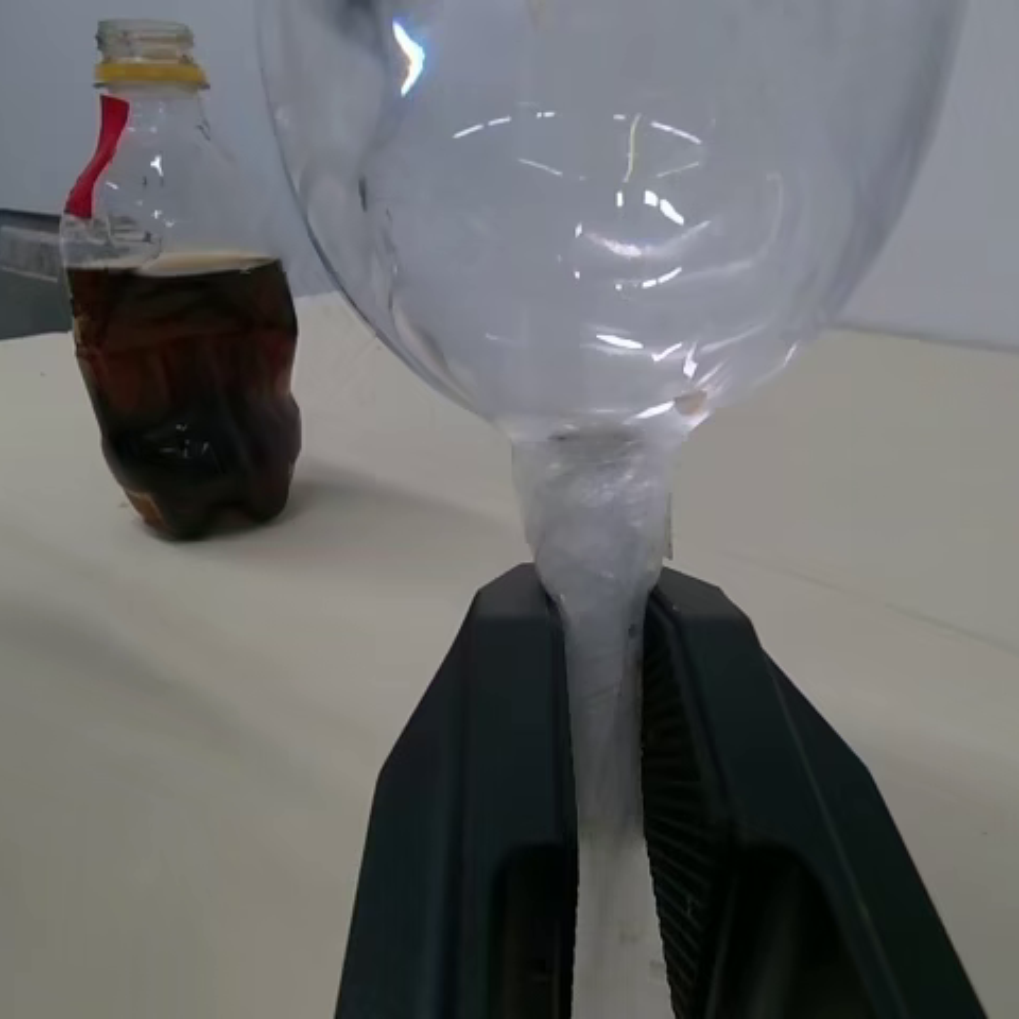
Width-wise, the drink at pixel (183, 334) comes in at 6.3 cm.
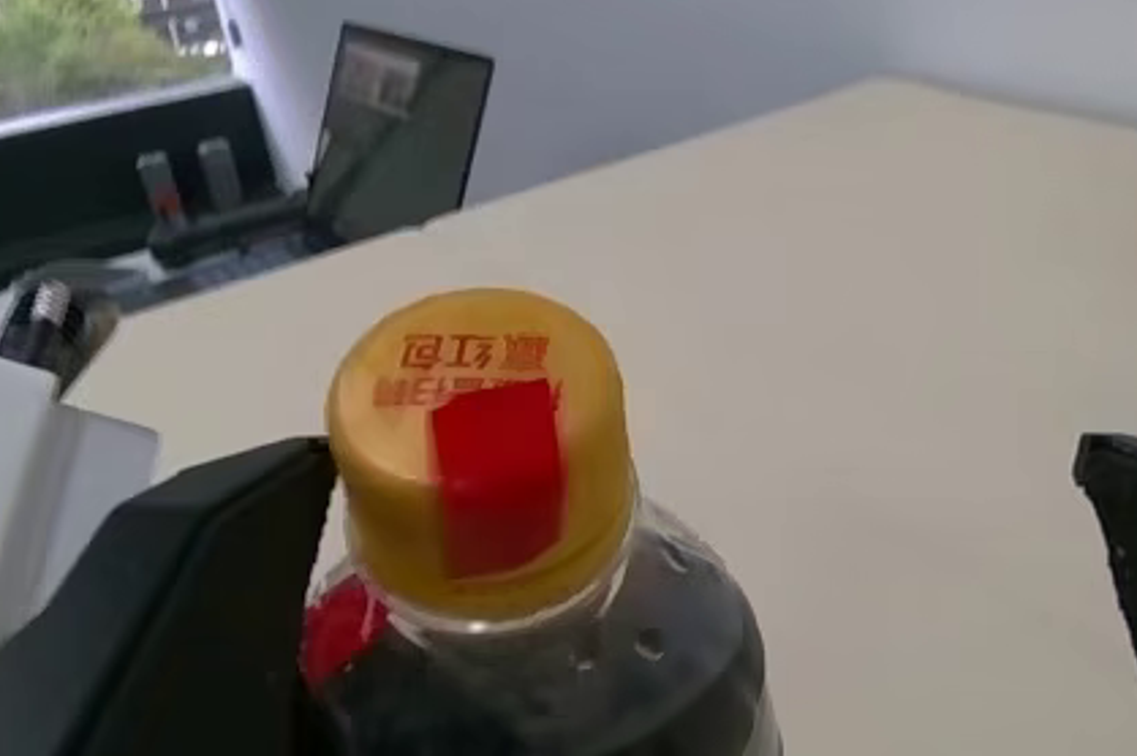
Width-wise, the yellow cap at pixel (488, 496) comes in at 2.6 cm.
